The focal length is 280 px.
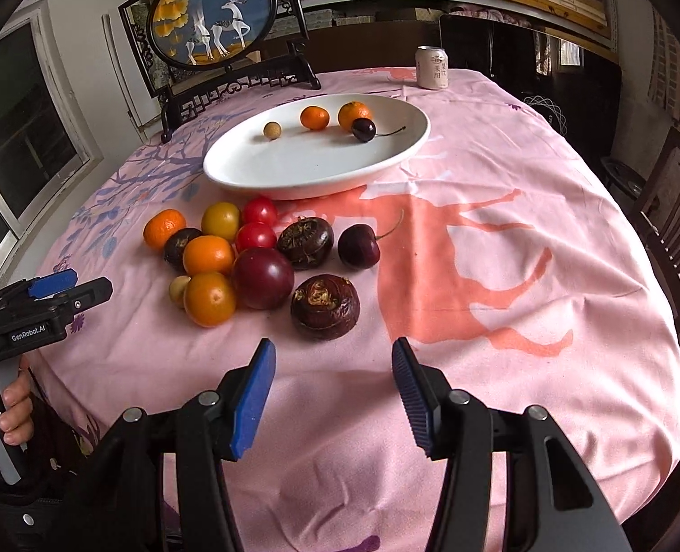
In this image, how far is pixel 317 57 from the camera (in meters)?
0.982

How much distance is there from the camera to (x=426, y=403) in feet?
0.243

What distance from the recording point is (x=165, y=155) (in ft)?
1.407

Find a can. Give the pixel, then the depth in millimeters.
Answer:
(432, 67), 395 millimeters

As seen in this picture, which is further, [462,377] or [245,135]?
[245,135]

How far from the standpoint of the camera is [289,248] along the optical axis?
181 millimetres

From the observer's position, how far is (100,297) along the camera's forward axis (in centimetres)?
14.8

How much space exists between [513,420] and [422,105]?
16.61 inches

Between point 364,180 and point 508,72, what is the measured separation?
9.551 feet

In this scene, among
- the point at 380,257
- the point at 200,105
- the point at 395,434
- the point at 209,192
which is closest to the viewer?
the point at 395,434

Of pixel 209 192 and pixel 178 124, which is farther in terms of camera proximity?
pixel 178 124

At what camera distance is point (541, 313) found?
126 millimetres

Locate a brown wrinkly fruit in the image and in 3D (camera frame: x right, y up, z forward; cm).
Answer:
[324,307], at (-0.8, -1.7, 14.7)

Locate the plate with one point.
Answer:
[321,178]

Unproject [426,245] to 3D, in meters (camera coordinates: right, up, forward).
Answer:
(0.060, 0.021, 0.187)

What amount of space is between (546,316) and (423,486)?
11.1 centimetres

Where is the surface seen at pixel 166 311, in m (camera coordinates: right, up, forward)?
(-0.135, -0.027, 0.185)

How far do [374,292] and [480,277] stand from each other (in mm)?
70

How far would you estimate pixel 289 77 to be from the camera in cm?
54.9

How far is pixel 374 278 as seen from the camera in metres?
0.178
